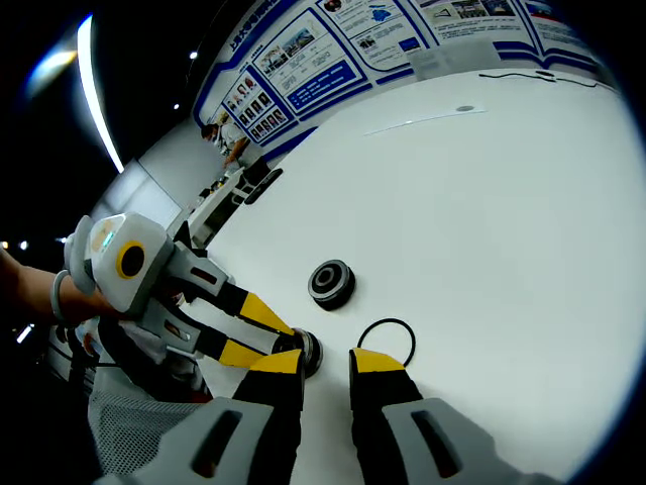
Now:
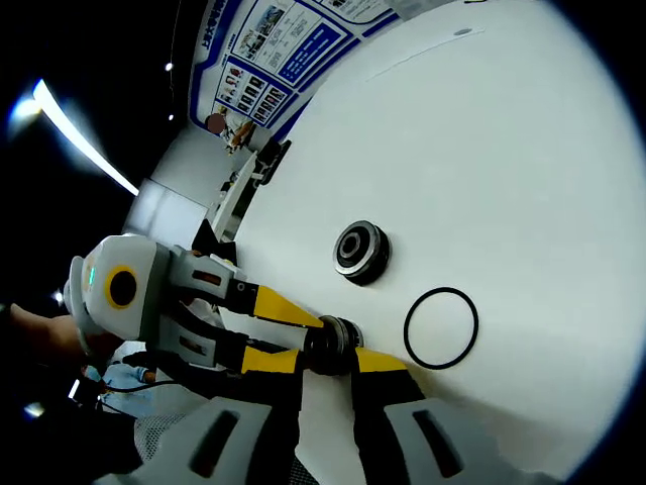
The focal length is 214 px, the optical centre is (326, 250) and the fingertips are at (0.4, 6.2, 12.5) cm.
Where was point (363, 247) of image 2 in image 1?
[335, 280]
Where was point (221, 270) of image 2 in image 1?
[218, 272]
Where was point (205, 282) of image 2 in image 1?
[201, 279]
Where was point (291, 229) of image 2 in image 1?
[269, 253]
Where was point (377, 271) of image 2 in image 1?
[341, 300]
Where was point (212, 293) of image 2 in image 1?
[206, 289]
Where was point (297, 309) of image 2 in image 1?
[275, 317]
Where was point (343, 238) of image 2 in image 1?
[320, 271]
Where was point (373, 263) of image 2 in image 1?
[341, 293]
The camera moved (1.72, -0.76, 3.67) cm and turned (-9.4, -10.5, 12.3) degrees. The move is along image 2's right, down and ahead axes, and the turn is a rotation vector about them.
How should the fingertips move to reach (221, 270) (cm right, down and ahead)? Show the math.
In image 1: (218, 272)
Lens distortion: small
Without the rotation = (218, 272) rotated by (9.4, 10.5, -12.3) degrees = (267, 253)
Disparity in x = 267 - 221 = 46 px
Pixels from centre = 267 - 326 = -59 px
Depth = (focal length · move right - pixels from centre · move ahead) / disparity = (214 · 1.72 - (-59) · 3.67) / 46 = (368.08 - (-216.53)) / 46 = 584.61 / 46 = 12.7 cm
Right of the camera ≈ -6.9 cm
Down from the camera ≈ 1.3 cm
Offset = (right, down, depth) - fingertips = (-6.9, 1.3, 12.7) - (0.4, 6.2, 12.5) = (-7.3, -4.9, 0.2) cm
Between the fingers? no
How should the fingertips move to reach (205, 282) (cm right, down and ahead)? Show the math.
In image 1: (201, 279)
Lens distortion: noticeable, but triangulation still works here
Without the rotation = (201, 279) rotated by (9.4, 10.5, -12.3) degrees = (255, 262)
Disparity in x = 255 - 205 = 50 px
Pixels from centre = 255 - 326 = -71 px
Depth = (focal length · move right - pixels from centre · move ahead) / disparity = (214 · 1.72 - (-71) · 3.67) / 50 = (368.08 - (-260.57)) / 50 = 628.65 / 50 = 12.6 cm
Right of the camera ≈ -8.2 cm
Down from the camera ≈ 2.2 cm
Offset = (right, down, depth) - fingertips = (-8.2, 2.2, 12.6) - (0.4, 6.2, 12.5) = (-8.6, -4.0, 0.1) cm
Between the fingers? no
